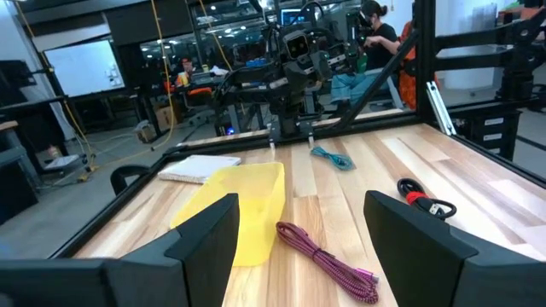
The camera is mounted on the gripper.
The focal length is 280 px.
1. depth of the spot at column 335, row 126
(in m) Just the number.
0.766
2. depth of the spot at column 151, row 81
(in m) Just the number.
4.247
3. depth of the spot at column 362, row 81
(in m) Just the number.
2.476
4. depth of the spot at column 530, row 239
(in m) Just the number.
0.319
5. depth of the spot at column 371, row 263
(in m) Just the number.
0.326
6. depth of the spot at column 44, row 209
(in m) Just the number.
2.790
